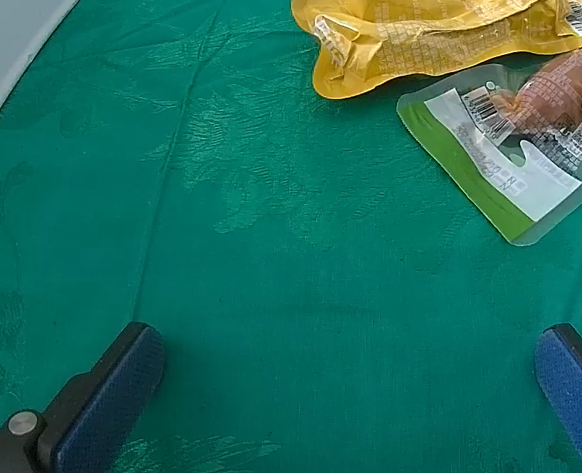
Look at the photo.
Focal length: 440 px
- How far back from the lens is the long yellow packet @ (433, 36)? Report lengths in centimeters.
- It's 14.9 cm away.
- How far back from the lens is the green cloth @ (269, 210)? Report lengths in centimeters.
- 13.9 cm.
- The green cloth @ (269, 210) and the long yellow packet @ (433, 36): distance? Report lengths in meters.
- Roughly 0.092 m in a straight line.
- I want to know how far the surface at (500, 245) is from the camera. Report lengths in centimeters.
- That's 12.3 cm.
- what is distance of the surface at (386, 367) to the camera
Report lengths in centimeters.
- Somewhere near 10.9 cm.
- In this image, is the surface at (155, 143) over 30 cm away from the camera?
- No
